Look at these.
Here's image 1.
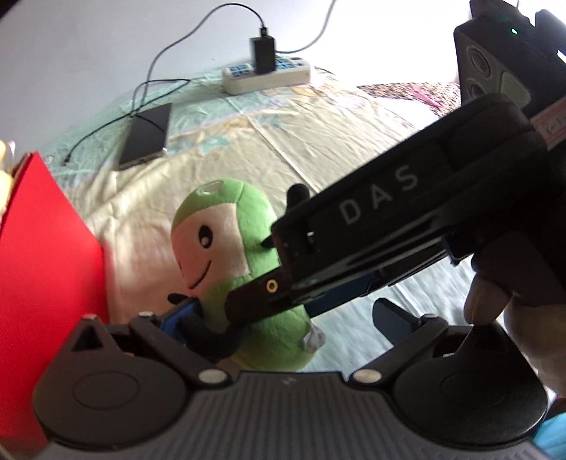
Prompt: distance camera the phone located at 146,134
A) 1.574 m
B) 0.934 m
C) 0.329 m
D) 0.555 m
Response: C

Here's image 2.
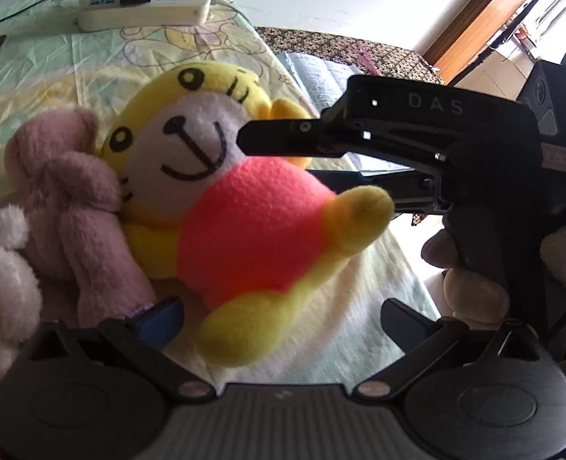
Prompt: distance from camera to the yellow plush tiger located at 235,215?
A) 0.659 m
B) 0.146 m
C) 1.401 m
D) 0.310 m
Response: B

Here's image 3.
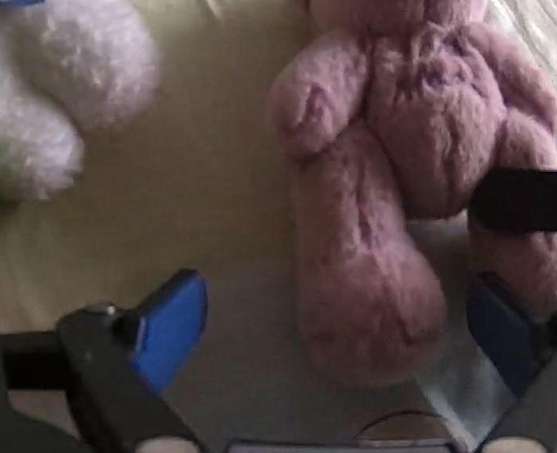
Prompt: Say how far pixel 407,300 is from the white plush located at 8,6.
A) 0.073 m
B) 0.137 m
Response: B

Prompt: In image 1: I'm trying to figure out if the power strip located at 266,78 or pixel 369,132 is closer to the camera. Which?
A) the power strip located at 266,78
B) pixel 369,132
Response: B

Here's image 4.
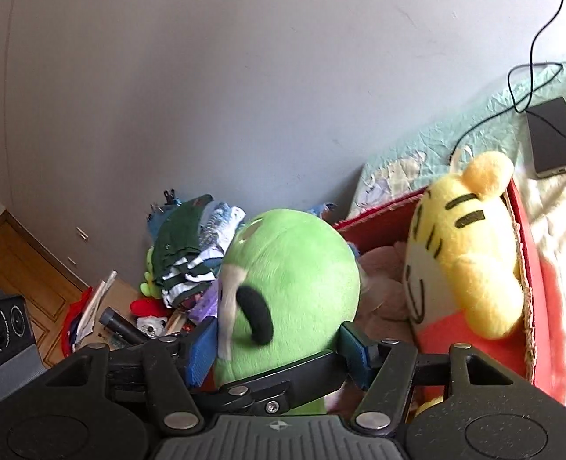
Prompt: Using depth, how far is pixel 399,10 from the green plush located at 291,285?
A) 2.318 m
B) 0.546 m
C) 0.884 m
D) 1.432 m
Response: B

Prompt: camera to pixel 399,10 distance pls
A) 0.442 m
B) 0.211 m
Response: A

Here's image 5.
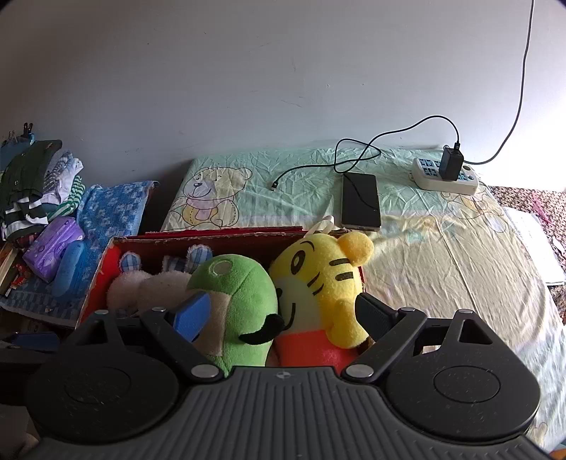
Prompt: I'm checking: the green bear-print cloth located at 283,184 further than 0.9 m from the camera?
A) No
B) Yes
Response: A

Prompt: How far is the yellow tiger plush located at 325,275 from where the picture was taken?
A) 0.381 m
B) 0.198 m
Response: B

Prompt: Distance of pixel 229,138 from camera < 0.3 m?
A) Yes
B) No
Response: B

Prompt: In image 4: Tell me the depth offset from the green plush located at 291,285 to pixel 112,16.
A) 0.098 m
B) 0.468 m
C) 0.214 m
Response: B

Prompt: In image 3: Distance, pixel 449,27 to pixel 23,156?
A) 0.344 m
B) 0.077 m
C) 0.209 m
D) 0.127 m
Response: D

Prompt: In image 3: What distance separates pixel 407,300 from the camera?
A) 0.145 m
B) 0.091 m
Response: A

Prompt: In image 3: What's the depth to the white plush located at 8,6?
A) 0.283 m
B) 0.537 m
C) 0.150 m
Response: C

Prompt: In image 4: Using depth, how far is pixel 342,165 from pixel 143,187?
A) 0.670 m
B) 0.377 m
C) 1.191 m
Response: A

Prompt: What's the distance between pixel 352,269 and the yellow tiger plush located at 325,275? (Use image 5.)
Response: 0.022 m

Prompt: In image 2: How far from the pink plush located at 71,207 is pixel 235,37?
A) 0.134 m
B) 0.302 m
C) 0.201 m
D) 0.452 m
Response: B

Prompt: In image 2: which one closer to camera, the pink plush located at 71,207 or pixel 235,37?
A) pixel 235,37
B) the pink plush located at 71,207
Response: B

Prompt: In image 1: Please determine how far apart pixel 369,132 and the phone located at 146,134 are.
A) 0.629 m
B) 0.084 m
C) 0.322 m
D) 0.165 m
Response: C

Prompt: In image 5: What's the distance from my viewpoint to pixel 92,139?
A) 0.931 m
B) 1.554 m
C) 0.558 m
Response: C

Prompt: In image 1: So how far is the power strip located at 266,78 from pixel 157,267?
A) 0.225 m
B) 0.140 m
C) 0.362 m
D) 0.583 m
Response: C

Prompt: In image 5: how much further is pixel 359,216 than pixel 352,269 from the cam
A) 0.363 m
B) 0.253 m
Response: B

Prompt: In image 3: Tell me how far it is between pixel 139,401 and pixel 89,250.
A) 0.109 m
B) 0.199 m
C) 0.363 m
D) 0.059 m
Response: A

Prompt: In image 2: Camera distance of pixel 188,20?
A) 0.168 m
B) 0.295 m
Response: B

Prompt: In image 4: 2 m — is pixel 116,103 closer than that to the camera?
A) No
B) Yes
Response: B

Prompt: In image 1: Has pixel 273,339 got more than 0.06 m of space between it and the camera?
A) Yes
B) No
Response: A

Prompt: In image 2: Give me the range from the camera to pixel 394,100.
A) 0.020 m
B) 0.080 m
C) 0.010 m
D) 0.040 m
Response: B

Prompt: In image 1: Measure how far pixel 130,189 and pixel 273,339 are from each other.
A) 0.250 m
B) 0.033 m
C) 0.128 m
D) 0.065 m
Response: A

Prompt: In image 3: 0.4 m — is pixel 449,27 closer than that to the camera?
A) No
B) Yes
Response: B

